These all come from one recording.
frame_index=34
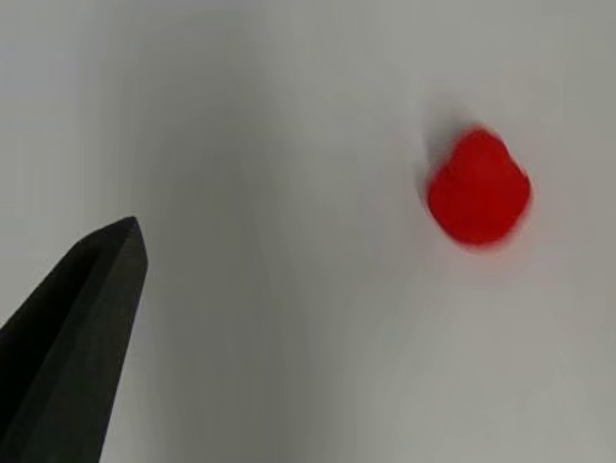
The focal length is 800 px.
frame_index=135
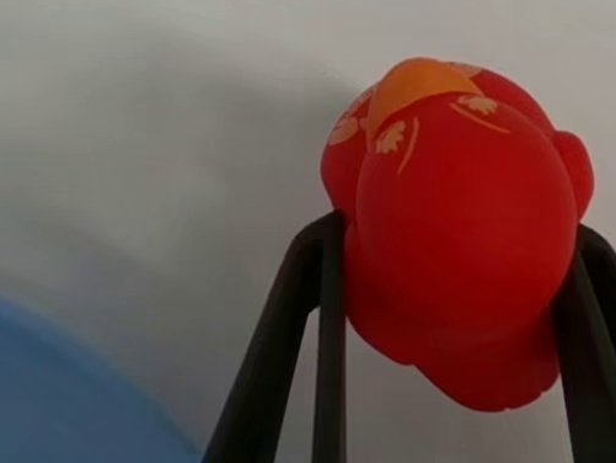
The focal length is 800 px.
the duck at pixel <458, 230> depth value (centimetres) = 9.6
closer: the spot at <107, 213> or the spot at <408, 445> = spot at <408, 445>
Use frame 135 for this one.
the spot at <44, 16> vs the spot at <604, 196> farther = spot at <44, 16>
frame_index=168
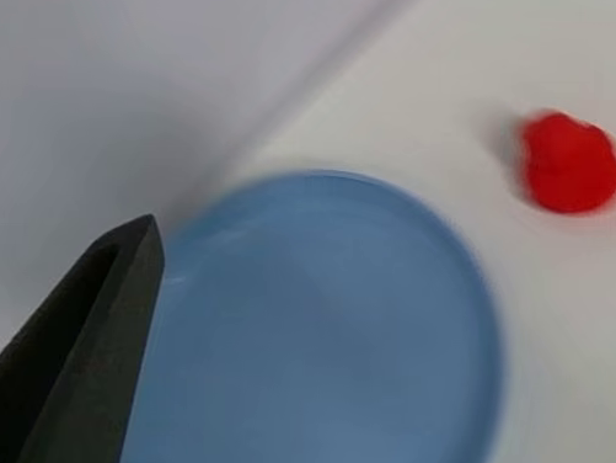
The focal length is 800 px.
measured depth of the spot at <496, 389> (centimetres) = 33.5
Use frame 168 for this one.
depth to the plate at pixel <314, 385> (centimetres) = 38.1
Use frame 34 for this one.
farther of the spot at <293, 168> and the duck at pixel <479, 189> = spot at <293, 168>
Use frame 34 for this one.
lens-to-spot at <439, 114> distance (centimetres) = 38.8
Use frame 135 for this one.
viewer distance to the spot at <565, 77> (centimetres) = 16.5
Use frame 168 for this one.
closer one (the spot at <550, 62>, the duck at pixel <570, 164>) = duck at pixel <570, 164>
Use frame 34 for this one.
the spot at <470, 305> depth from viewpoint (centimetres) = 34.8
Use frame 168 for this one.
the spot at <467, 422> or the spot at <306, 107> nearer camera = spot at <467, 422>
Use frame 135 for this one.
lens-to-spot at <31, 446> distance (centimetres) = 16.9
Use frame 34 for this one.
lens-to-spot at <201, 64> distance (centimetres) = 42.5
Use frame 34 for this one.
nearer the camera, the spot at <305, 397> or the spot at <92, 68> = spot at <305, 397>
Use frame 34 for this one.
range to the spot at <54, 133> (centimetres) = 42.5
